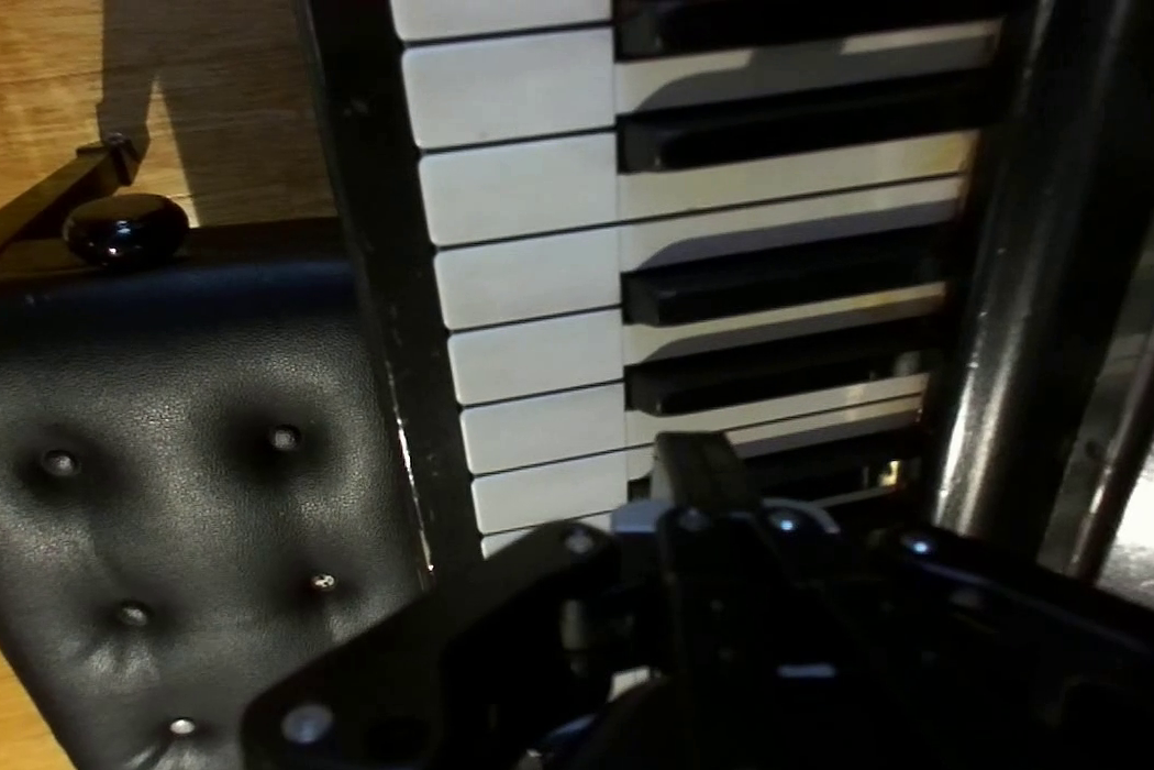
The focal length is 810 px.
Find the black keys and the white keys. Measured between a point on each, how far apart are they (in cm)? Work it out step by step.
Black keys: pixel (789, 275), depth ≈ 21.6 cm
White keys: pixel (535, 275), depth ≈ 21.0 cm
Difference in the image plane ≈ 6.8 cm
Depth difference = 21.6 − 21.0 = 0.6 cm
Distance = √(difference in the image plane² + depth difference²) = √(6.8² + 0.6²) = 6.8 cm
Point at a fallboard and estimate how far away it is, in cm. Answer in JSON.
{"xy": [1018, 331], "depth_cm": 21.9}
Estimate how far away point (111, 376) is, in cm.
50.3
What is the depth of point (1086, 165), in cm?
18.7
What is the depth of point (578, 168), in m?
0.197
